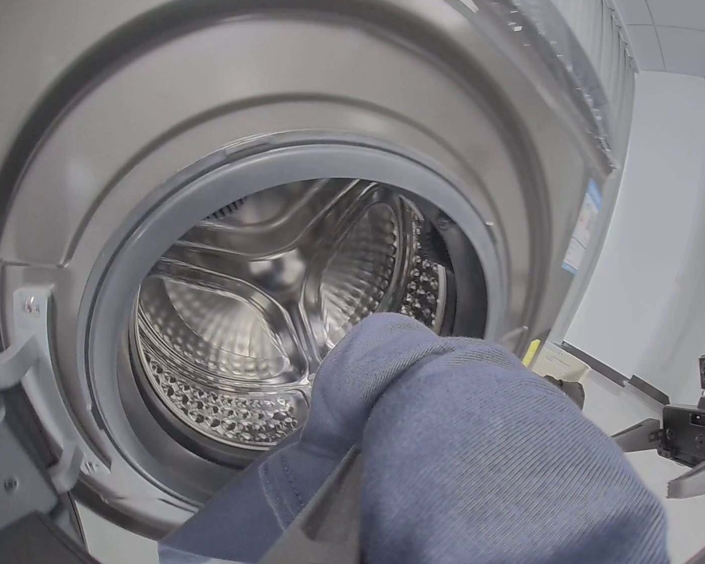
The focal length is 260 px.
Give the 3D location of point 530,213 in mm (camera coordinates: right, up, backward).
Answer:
(150, 62, -191)

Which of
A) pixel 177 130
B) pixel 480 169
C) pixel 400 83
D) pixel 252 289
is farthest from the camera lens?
pixel 252 289

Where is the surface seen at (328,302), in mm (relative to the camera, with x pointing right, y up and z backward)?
(-44, -37, -473)

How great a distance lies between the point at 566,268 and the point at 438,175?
9.05 inches

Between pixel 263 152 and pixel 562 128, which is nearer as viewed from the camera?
pixel 263 152

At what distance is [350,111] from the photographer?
11.8 centimetres

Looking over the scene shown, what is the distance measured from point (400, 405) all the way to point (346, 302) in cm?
43.1

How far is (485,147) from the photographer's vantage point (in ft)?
0.502

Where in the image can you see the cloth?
(492, 484)

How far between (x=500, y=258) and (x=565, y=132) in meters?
0.134

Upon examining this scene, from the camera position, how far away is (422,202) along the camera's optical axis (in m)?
0.155

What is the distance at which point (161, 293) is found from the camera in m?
0.368

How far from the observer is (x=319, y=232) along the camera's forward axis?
16.57 inches

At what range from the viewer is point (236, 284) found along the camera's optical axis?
406mm

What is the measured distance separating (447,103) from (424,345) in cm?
14.3

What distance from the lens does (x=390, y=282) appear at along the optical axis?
0.549 metres

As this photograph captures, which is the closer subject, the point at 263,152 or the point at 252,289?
the point at 263,152

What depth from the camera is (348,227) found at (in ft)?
1.474
